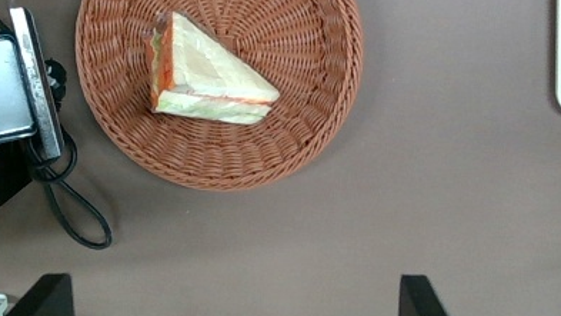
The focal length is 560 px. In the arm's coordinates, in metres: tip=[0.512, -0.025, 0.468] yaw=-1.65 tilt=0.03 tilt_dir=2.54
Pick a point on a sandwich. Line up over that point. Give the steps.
Sandwich: pixel (206, 75)
Where the gripper would land: (274, 74)
Offset right in the picture ≈ -0.062 m
Offset up in the picture ≈ 0.012 m
Picture right, in the arm's axes = (cos(yaw), sin(yaw)) = (cos(-1.65), sin(-1.65)) = (-0.079, -0.997)
Picture up, in the arm's axes = (-sin(yaw), cos(yaw)) = (0.997, -0.079)
Move = offset right · picture right + offset up · picture up = -0.062 · (-0.079, -0.997) + 0.012 · (0.997, -0.079) = (0.017, 0.061) m
New position = tip + move = (0.512, -0.025) + (0.017, 0.061) = (0.529, 0.036) m
Length of the move = √(0.017² + 0.061²) = 0.063 m
Lined up to begin with (within 0.02 m)? 0.063 ≥ 0.02, so no
